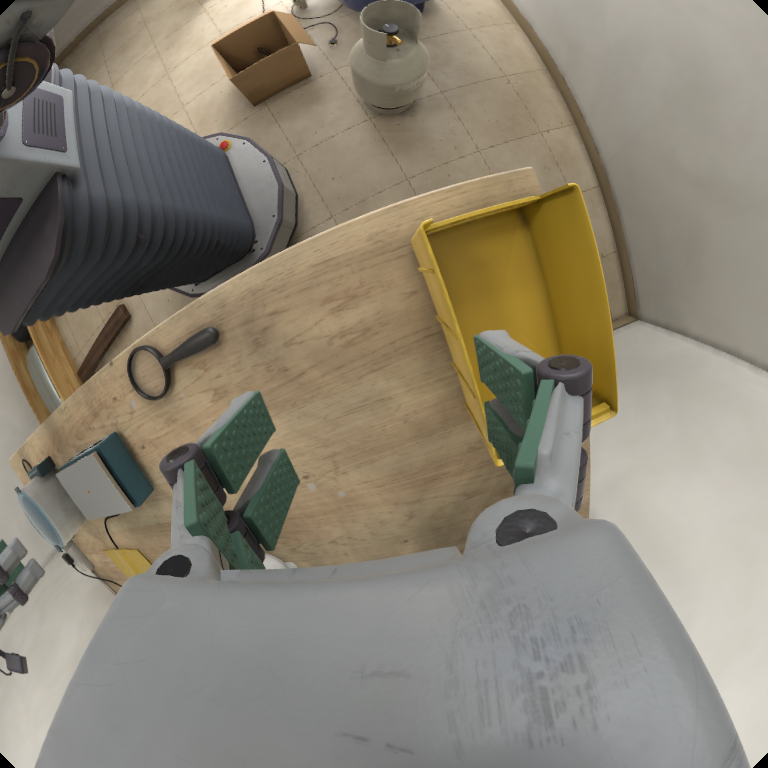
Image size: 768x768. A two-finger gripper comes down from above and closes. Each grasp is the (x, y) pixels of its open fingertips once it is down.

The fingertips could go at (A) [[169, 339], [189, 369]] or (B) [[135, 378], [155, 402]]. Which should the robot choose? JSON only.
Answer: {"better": "A", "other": "finger_hits_object"}

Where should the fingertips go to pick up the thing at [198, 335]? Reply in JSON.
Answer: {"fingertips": [[158, 340], [180, 370]]}

